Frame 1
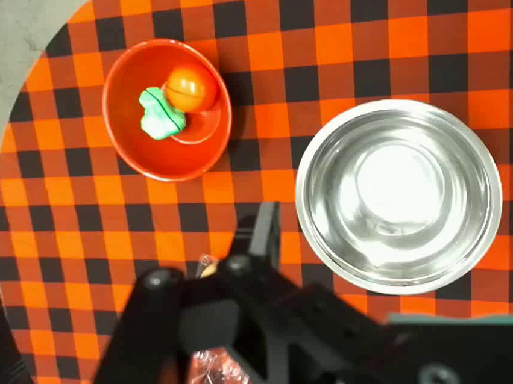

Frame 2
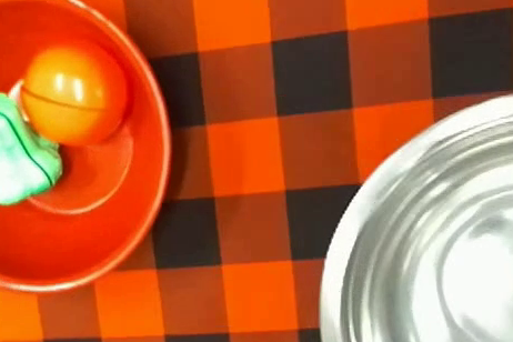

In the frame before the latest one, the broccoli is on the left.
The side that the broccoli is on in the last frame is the left.
